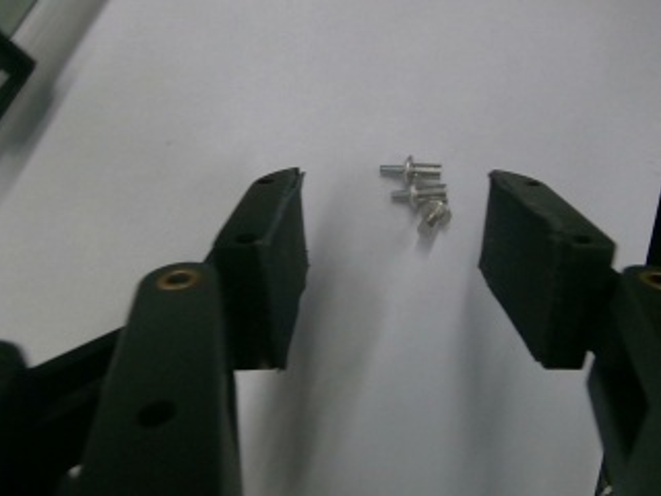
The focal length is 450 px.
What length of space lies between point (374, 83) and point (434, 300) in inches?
2.89

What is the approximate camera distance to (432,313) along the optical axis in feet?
0.434

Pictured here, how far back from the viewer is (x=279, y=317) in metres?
0.088

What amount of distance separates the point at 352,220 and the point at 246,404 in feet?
0.197

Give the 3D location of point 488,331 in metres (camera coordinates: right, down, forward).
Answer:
(0.048, 0.026, 0.133)

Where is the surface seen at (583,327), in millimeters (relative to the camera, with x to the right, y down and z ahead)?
(47, 15, 80)

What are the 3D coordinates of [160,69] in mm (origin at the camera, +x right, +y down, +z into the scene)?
(-52, -55, 142)

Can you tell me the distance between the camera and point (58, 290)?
12.6 centimetres

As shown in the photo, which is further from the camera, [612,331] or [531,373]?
[531,373]

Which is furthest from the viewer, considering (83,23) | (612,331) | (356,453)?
(83,23)

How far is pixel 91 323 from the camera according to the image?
0.125m

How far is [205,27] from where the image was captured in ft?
0.480

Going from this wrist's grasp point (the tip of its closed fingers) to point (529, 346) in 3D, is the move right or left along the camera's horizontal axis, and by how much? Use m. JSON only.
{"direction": "right", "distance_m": 0.026}

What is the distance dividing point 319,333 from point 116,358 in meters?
0.071

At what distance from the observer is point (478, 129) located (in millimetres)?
147

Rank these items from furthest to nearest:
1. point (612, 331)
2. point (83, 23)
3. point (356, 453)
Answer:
point (83, 23), point (356, 453), point (612, 331)

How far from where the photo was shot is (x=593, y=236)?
77 millimetres

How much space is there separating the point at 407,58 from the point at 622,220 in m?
0.092

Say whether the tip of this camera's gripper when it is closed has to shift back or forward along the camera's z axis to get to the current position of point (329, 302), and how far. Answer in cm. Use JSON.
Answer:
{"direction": "forward", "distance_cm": 2.4}

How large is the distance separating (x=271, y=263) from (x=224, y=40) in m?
0.096

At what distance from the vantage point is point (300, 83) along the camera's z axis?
145mm

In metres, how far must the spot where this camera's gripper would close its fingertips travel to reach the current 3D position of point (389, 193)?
0.035

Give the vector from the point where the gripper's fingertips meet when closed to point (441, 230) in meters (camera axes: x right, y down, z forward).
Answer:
(0.020, -0.001, 0.031)

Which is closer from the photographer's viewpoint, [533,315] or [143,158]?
[533,315]

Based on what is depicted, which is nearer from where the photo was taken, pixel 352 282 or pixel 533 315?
pixel 533 315

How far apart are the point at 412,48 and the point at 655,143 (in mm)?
95

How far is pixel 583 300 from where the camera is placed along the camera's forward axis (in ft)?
0.256
